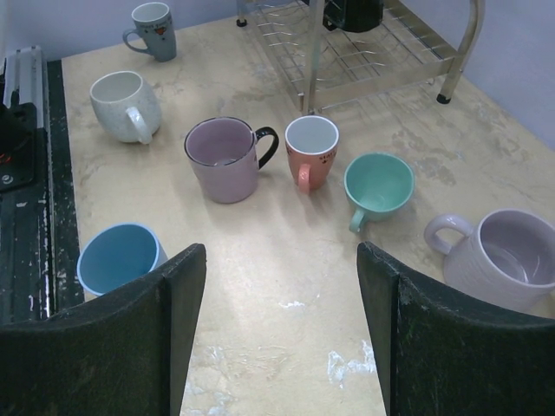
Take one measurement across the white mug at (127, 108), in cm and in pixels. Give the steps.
Real span ≈ 9.2 cm
Edge pixels: (99, 123), (155, 95)
Span in the image = √((155 − 99)² + (123 − 95)²) = 63 px
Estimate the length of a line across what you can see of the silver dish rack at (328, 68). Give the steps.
Real span ≈ 35.4 cm
Edge pixels: (268, 57), (467, 57)
Span in the image = 467 − 268 = 199 px
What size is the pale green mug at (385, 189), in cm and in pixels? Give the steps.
Real span ≈ 8.1 cm
Edge pixels: (347, 194), (412, 186)
Span in the image = √((412 − 347)² + (194 − 186)²) = 65 px
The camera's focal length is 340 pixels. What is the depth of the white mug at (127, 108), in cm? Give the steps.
Depth = focal length × real span ÷ span in the image = 340 × 9.2 ÷ 63 = 49.7 cm
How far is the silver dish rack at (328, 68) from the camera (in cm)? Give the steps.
Depth = focal length × real span ÷ span in the image = 340 × 35.4 ÷ 199 = 60.5 cm
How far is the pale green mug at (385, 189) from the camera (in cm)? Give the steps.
Depth = focal length × real span ÷ span in the image = 340 × 8.1 ÷ 65 = 42.4 cm
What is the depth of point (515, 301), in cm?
33.9
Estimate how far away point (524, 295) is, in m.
0.33
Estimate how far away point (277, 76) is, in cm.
64.7
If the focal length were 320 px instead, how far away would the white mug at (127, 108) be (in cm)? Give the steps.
Depth = focal length × real span ÷ span in the image = 320 × 9.2 ÷ 63 = 46.7 cm
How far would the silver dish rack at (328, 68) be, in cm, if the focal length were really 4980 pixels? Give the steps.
Depth = focal length × real span ÷ span in the image = 4980 × 35.4 ÷ 199 = 885.9 cm
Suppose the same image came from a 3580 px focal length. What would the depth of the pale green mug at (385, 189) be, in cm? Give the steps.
Depth = focal length × real span ÷ span in the image = 3580 × 8.1 ÷ 65 = 446.1 cm
